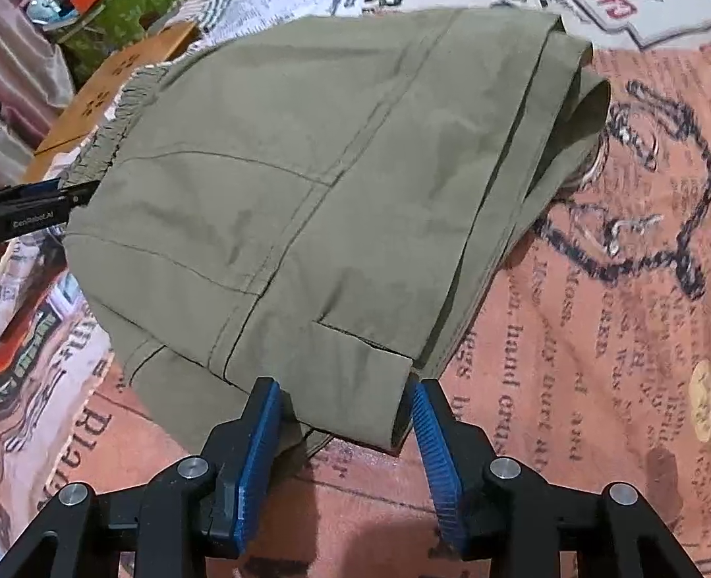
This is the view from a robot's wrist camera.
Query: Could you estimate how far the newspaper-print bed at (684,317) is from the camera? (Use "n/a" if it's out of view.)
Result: About 159 millimetres.
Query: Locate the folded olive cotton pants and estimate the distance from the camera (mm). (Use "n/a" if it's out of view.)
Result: (328,199), 146 millimetres
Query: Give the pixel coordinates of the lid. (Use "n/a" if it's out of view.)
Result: n/a
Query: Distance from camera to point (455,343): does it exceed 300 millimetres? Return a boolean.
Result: False
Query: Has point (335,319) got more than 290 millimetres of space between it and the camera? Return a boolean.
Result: False
